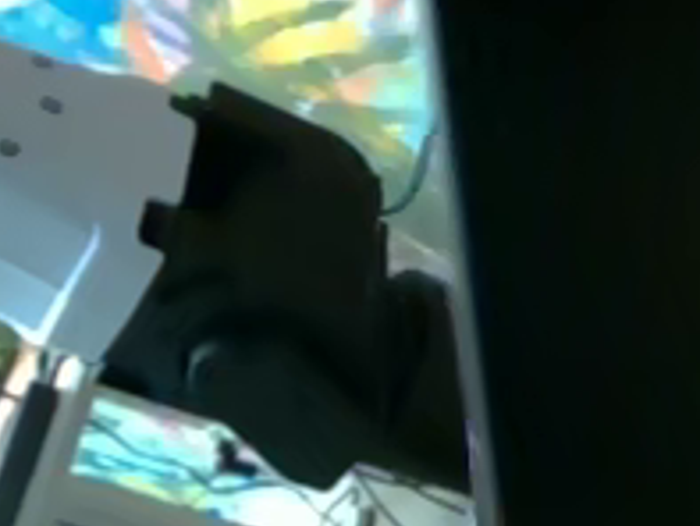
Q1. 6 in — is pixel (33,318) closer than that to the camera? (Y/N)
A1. N.

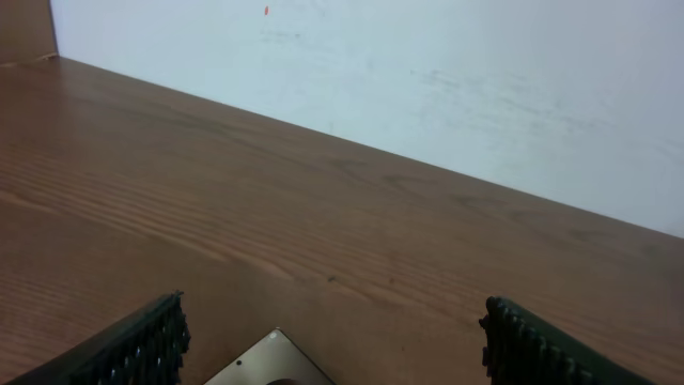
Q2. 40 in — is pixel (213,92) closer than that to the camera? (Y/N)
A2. Y.

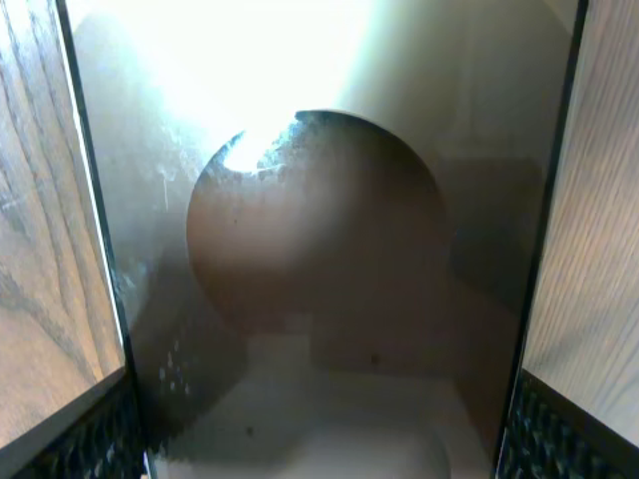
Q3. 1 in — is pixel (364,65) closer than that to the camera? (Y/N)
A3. N.

